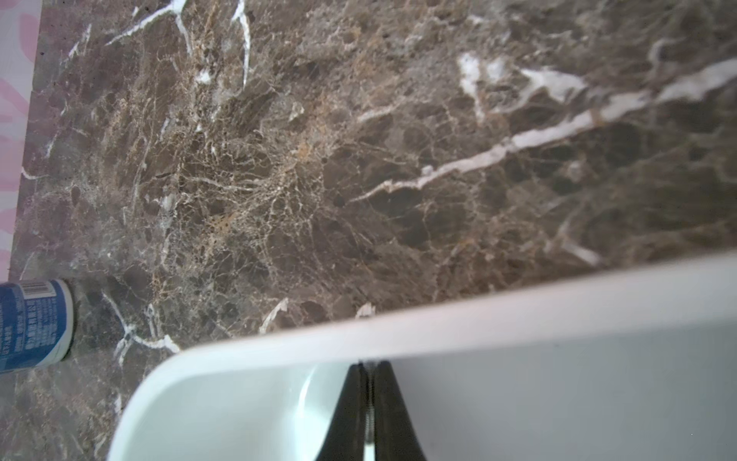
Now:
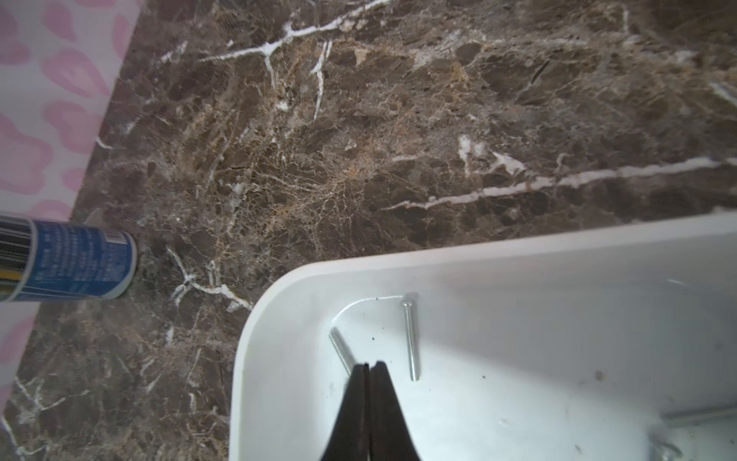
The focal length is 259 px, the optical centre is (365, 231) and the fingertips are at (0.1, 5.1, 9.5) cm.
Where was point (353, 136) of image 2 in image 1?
[298, 96]
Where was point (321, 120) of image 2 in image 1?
[252, 85]
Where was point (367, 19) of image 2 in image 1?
out of view
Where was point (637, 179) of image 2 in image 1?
out of view
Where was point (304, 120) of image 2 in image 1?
[232, 90]
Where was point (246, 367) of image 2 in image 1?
out of view
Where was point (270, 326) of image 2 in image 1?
[165, 439]
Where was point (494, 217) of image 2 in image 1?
[538, 183]
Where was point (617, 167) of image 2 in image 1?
out of view
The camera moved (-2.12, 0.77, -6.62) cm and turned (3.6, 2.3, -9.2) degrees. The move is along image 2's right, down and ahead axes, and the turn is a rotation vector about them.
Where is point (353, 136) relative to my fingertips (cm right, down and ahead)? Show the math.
Same point in image 1: (298, 96)
Lens distortion: small
Corrected for the turn = (298, 96) rotated by (-3.6, -2.3, 9.2) degrees = (310, 105)
Shift in x = 310 - 353 = -43 px
Pixels from centre = 310 - 365 = -55 px
Depth = (focal length * move right - pixels from centre * move ahead) / shift = (259 * (-2.12) - (-55) * (-6.62)) / (-43) = (-549.08 - 364.1) / (-43) = -913.18 / (-43) = 21.2 cm
Right of the camera: about -0.9 cm
Down from the camera: about -7.3 cm
Offset = (right, down, depth) - fingertips = (-0.9, -7.3, 21.2) - (0.1, 5.1, 9.5) = (-1.0, -12.4, 11.7) cm
If I closed now, would that point be between the fingertips? no
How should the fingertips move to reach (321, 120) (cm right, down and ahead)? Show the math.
Same point in image 1: (252, 85)
Lens distortion: small
Corrected for the turn = (252, 85) rotated by (-3.6, -2.3, 9.2) degrees = (267, 87)
Shift in x = 267 - 321 = -54 px
Pixels from centre = 267 - 365 = -98 px
Depth = (focal length * move right - pixels from centre * move ahead) / shift = (259 * (-2.12) - (-98) * (-6.62)) / (-54) = (-549.08 - 648.76) / (-54) = -1197.84 / (-54) = 22.2 cm
Right of the camera: about -3.8 cm
Down from the camera: about -8.8 cm
Offset = (right, down, depth) - fingertips = (-3.8, -8.8, 22.2) - (0.1, 5.1, 9.5) = (-3.9, -13.9, 12.7) cm
If I closed now, would that point be between the fingertips? no
